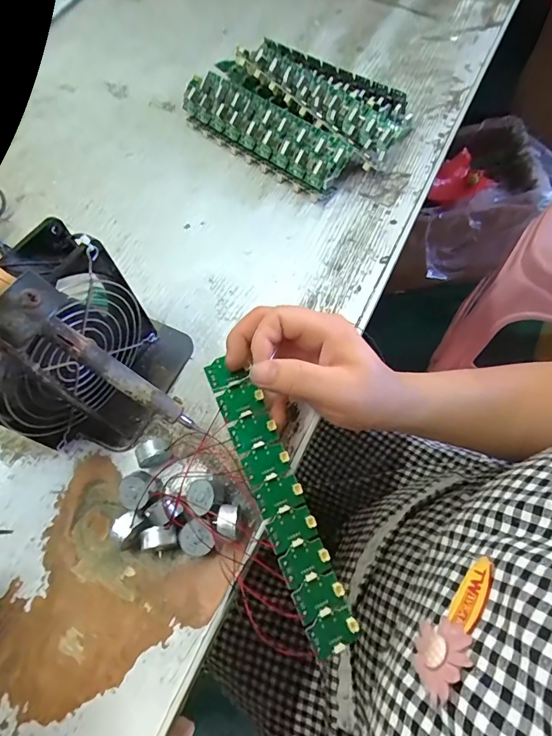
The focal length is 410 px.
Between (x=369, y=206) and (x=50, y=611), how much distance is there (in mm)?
421

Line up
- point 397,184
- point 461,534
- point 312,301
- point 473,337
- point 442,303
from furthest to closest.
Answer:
point 442,303 > point 473,337 > point 397,184 > point 312,301 > point 461,534

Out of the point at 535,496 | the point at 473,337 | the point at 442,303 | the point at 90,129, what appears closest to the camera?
the point at 535,496

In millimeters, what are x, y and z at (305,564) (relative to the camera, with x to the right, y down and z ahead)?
(18, 125, 261)

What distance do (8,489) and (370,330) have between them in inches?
47.90

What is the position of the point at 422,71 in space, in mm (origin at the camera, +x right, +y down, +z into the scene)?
(176, -356, 493)

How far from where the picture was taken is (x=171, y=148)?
18.01 inches

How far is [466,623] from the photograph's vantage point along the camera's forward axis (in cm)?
20.2

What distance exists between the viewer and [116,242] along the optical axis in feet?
1.335

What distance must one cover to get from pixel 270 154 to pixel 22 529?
396 mm

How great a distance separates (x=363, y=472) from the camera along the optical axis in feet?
1.729

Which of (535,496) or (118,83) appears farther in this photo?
(118,83)

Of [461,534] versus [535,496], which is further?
[461,534]

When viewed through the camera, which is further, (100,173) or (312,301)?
(100,173)

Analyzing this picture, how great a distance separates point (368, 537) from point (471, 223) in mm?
813

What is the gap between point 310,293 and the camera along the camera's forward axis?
36.5 cm

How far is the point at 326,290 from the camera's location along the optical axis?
14.41 inches

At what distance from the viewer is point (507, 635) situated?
181 mm

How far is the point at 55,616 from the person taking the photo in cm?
27.0

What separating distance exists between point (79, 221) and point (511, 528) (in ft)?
1.477

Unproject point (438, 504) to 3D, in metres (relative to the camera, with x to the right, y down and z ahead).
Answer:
(0.144, 0.120, 0.363)

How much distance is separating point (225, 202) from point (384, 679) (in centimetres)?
40.5

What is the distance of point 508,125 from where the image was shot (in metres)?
1.021
